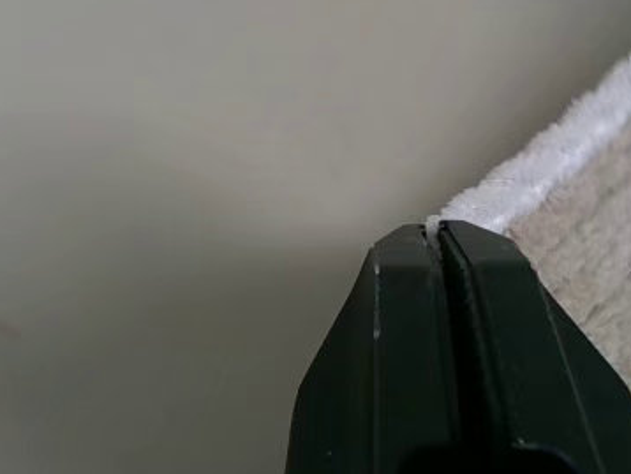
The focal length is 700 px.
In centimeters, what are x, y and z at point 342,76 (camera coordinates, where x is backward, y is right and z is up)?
(-16.6, 0.7, 3.9)

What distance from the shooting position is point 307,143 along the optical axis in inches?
5.90

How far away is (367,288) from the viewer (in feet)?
0.239

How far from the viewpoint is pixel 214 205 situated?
13.5 cm

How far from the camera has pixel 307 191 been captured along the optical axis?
0.463ft

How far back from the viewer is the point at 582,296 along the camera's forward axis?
4.09 inches

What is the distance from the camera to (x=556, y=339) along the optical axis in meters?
0.068

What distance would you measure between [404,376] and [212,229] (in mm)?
74

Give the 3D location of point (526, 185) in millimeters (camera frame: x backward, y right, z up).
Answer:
(-102, 31, 8)

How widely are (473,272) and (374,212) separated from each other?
64 millimetres

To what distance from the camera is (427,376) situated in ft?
0.207

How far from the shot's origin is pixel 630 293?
0.103m

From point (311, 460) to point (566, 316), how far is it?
0.031 meters

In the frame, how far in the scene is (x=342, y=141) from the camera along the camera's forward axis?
0.151 metres

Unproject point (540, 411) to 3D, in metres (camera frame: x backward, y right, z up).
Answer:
(-0.061, 0.020, -0.015)

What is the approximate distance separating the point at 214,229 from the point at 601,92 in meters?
0.072
